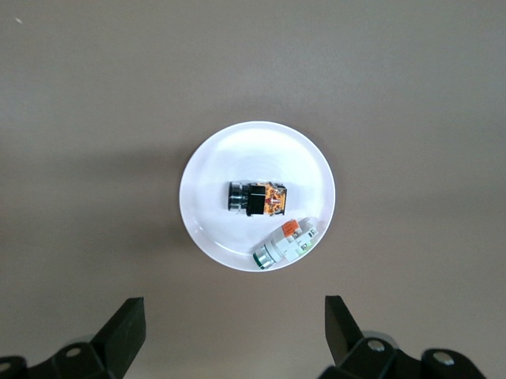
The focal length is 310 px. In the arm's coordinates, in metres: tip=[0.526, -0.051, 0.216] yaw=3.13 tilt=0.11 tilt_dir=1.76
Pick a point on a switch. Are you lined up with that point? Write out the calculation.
Switch: at (257, 198)
Where the gripper would land: (239, 206)
Offset right in the picture ~ 0.021 m
Offset up in the picture ~ 0.009 m
Picture right, in the arm's axes = (cos(yaw), sin(yaw)) = (cos(3.13), sin(3.13)) = (-1.000, 0.012)
Picture up, in the arm's axes = (-sin(yaw), cos(yaw)) = (-0.012, -1.000)
Move = offset right * picture right + offset up * picture up = 0.021 * (-1.000, 0.012) + 0.009 * (-0.012, -1.000) = (-0.021, -0.009) m
Target = tip + move = (0.526, -0.051) + (-0.021, -0.009) = (0.505, -0.060) m
Distance to move = sqrt((-0.021)**2 + (-0.009)**2) = 0.023 m
Lined up (within 0.02 m)? 0.023 >= 0.02, so no
